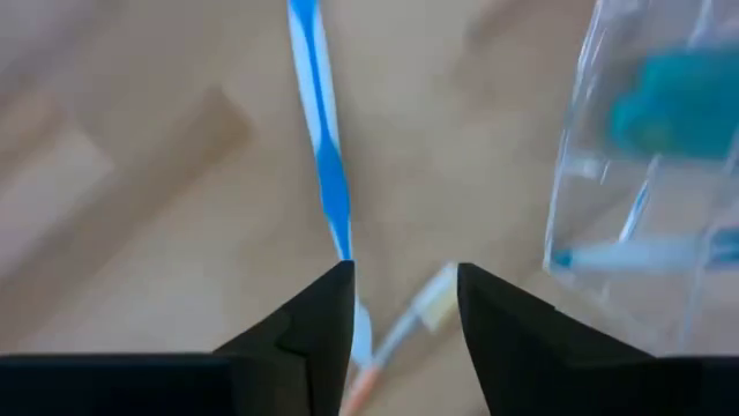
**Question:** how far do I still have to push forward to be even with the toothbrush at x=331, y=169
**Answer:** Roughly 7 centimeters ahead of the tips.

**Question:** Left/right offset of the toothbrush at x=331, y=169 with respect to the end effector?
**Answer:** Should be 3 centimeters to the left.

